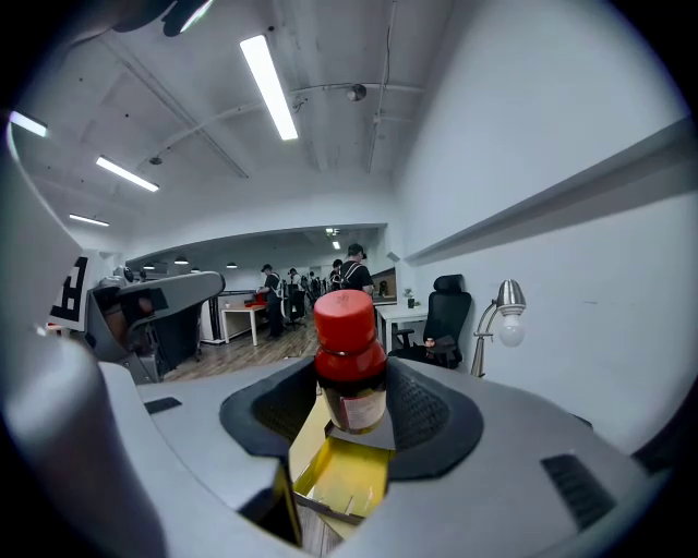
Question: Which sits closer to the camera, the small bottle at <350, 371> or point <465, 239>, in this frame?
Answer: The small bottle at <350, 371>

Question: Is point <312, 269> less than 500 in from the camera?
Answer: Yes

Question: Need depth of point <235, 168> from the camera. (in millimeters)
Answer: 2453 mm

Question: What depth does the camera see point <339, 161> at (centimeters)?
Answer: 271.0 cm

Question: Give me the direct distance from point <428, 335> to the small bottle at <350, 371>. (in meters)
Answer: 1.768 m

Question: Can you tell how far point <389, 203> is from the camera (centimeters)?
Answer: 278.7 cm

